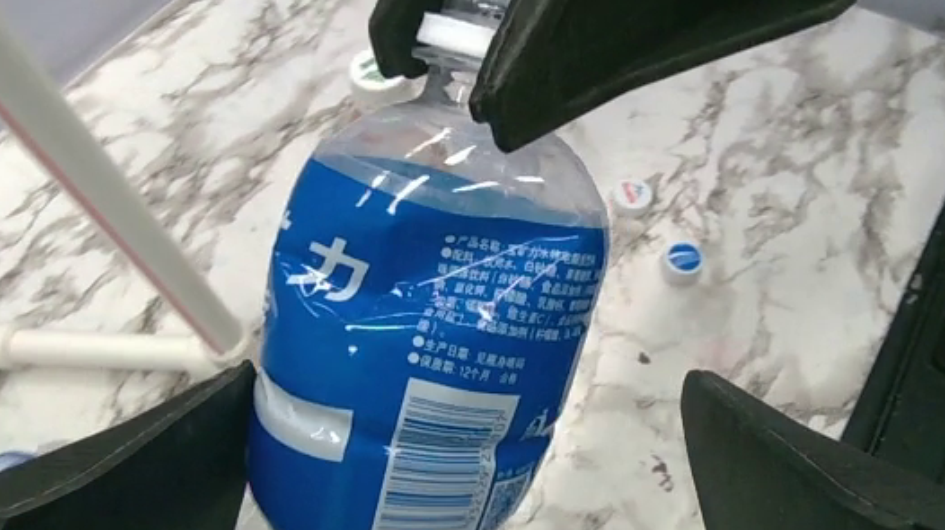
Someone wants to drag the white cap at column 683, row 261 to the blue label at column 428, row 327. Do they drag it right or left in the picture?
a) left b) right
a) left

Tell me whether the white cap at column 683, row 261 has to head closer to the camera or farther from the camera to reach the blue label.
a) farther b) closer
b) closer

